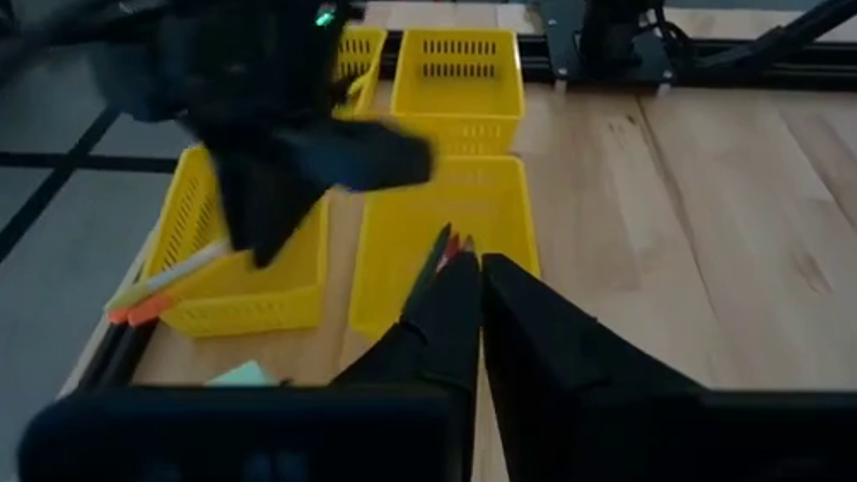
<question>Please find the distance between the yellow bin at (473,199) and the gripper's fingertips.</question>
<answer>32.4 cm</answer>
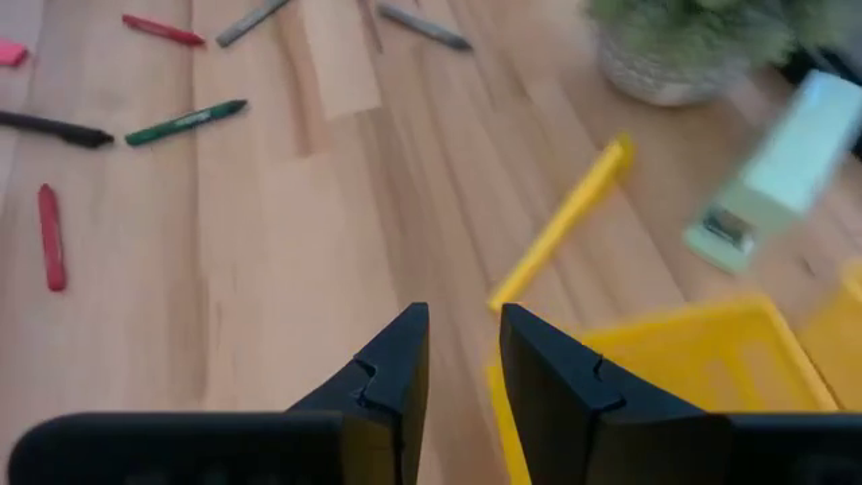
<question>Please find the distance between the yellow stick at (614,159) and the gripper's fingertips.</question>
<answer>18.8 cm</answer>
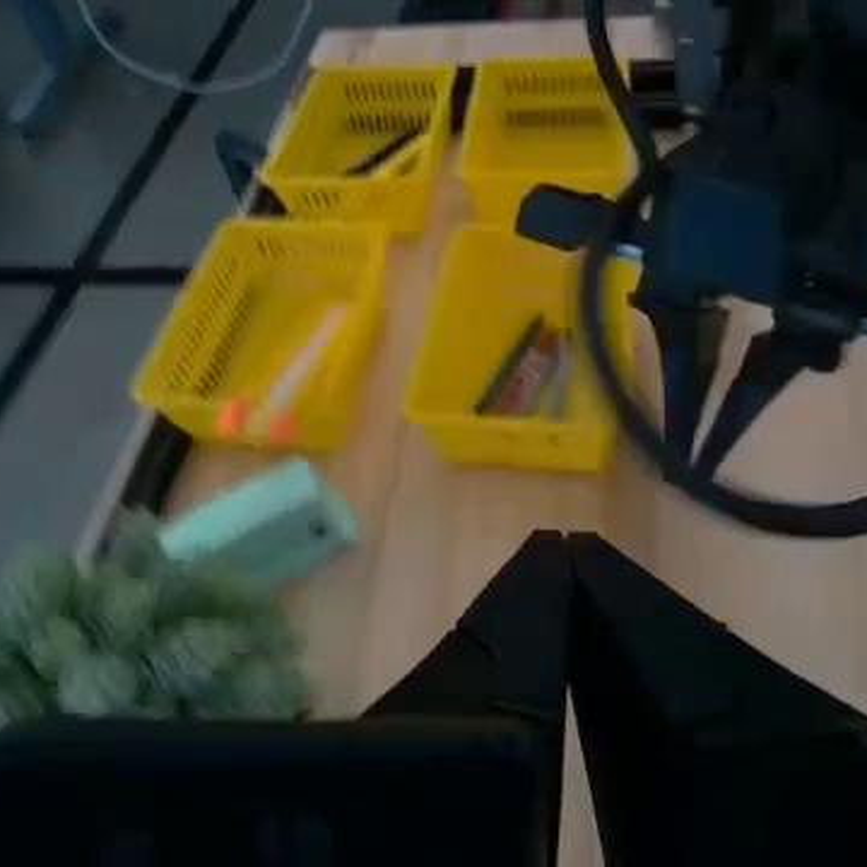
<question>Please find the distance between the yellow bin at (509,278) and the gripper's fingertips.</question>
<answer>40.4 cm</answer>
